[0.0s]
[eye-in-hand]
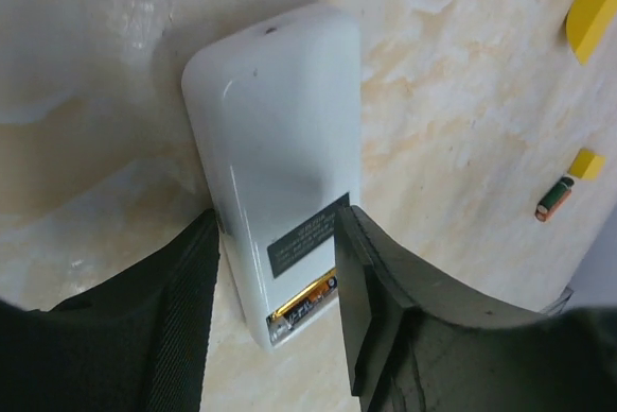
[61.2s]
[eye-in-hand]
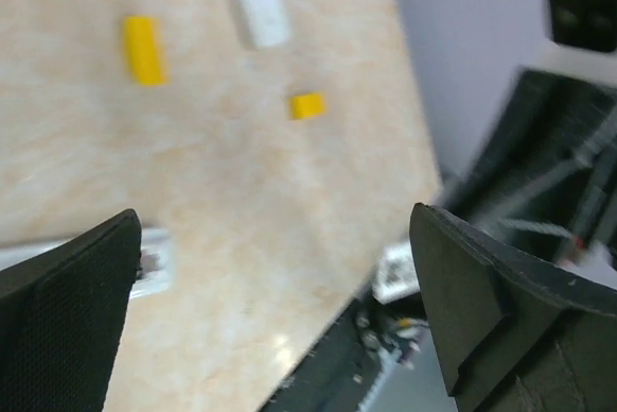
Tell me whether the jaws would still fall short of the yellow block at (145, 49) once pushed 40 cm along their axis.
No

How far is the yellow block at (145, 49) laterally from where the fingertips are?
10.6 cm left

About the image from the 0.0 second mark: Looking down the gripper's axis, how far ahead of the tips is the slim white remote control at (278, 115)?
0.8 cm

